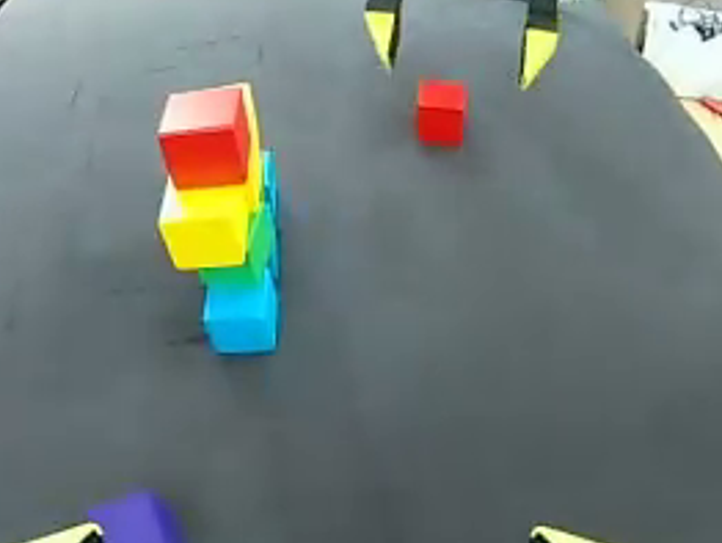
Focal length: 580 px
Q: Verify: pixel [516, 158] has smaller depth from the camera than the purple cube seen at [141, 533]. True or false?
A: false
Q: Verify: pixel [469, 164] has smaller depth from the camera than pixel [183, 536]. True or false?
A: false
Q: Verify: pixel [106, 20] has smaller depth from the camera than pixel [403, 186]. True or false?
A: false
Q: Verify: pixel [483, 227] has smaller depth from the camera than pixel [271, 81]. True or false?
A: true
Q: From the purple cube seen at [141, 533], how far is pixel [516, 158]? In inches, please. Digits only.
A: 12.3
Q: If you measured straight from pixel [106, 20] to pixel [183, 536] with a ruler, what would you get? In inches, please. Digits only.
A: 20.6
